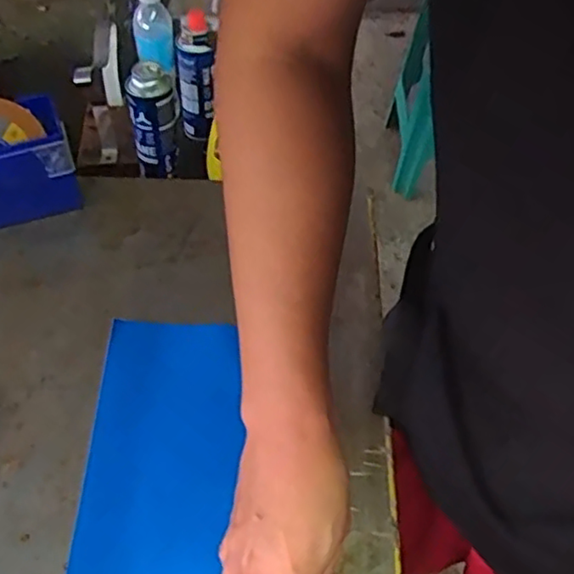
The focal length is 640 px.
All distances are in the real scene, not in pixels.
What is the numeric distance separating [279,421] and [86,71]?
73.5 cm

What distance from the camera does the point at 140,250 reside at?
693 millimetres

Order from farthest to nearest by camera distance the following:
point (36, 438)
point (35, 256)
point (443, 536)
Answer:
point (35, 256) → point (443, 536) → point (36, 438)

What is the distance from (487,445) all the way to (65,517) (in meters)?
0.334

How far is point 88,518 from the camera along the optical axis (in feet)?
1.607

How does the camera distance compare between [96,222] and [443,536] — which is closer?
[443,536]

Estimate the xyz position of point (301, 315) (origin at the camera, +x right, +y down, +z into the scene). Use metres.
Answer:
(0.008, 0.018, 0.389)

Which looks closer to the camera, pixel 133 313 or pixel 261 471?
pixel 261 471

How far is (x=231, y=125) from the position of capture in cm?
37.6

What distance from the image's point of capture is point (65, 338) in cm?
61.8

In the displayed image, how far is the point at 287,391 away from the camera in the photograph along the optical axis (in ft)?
1.263

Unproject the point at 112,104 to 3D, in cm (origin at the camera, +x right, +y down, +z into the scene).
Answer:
(-30.0, -31.1, 110.1)

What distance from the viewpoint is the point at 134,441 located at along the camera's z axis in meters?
0.538

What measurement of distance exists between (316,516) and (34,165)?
483 millimetres

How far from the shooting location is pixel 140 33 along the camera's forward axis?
1.019 m

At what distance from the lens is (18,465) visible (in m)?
0.526

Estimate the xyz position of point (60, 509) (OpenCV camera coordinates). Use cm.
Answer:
(-18.7, 18.4, 50.1)

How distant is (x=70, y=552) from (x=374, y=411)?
282mm

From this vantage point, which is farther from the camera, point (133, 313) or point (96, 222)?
point (96, 222)

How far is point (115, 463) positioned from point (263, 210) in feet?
0.897

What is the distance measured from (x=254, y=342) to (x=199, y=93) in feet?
2.397

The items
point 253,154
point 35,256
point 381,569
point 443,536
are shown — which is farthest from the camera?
point 35,256

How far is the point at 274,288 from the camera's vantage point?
385 millimetres
